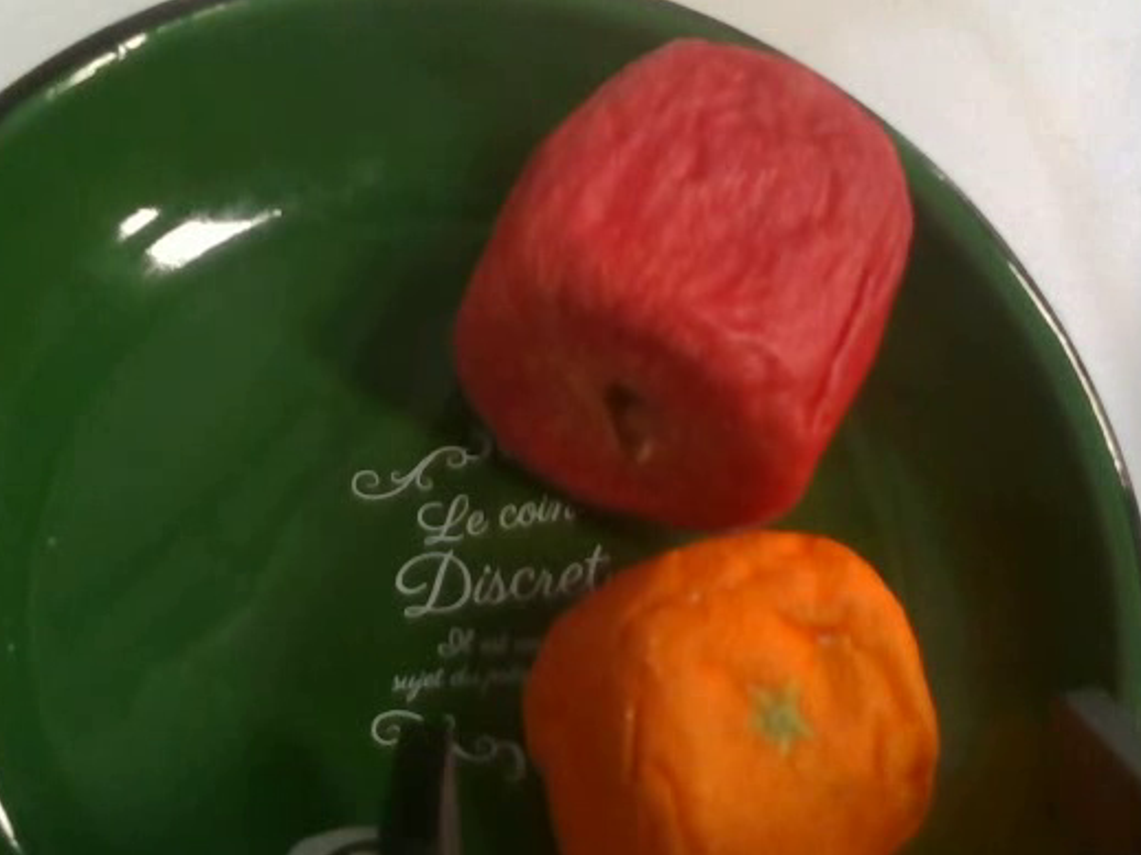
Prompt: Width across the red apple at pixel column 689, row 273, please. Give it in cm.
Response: roughly 6.2 centimetres

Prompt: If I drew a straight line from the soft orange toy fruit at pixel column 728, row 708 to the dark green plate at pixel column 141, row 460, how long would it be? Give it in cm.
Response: roughly 11.3 centimetres

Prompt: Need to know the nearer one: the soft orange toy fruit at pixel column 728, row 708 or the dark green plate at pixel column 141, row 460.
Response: the soft orange toy fruit

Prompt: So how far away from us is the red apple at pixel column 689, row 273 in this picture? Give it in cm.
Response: roughly 19.5 centimetres

